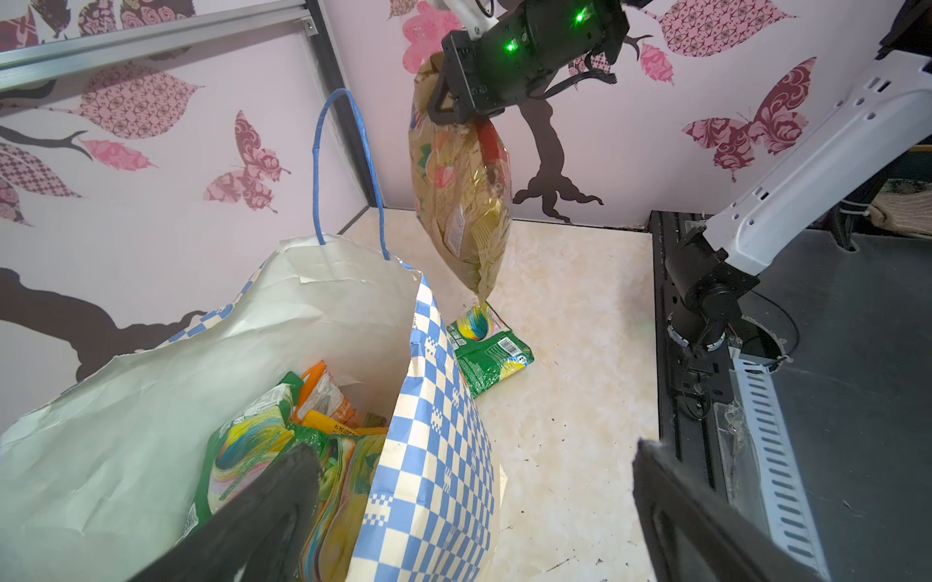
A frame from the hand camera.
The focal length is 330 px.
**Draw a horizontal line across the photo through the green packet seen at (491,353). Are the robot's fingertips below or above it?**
In the photo, the robot's fingertips are below the green packet seen at (491,353).

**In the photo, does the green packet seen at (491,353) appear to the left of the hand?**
Nope.

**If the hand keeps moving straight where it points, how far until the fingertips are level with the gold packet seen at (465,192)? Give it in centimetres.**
29.1 centimetres from the fingertips.

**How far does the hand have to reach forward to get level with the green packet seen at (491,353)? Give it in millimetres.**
Something like 315 millimetres.

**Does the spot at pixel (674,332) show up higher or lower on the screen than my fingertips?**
The spot at pixel (674,332) is higher in the camera image.

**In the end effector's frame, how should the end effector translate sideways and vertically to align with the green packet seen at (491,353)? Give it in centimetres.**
The gripper should go 3.2 centimetres to the right and 21.8 centimetres down.

